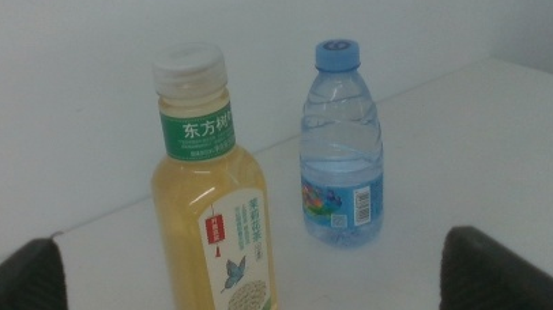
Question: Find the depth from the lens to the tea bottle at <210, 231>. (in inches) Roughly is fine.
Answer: 14 in

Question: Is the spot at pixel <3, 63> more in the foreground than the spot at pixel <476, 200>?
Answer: Yes

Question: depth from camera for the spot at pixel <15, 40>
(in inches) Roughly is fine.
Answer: 18 in

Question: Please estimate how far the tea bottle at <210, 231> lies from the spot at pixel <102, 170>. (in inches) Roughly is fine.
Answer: 10 in

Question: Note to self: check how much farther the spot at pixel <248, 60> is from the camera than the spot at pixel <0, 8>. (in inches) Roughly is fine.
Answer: 6 in

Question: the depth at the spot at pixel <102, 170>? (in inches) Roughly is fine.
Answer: 22 in

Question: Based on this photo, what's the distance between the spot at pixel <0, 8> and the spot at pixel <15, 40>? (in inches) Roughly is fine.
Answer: 1 in

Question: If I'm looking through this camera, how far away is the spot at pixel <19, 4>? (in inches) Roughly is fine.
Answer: 18 in

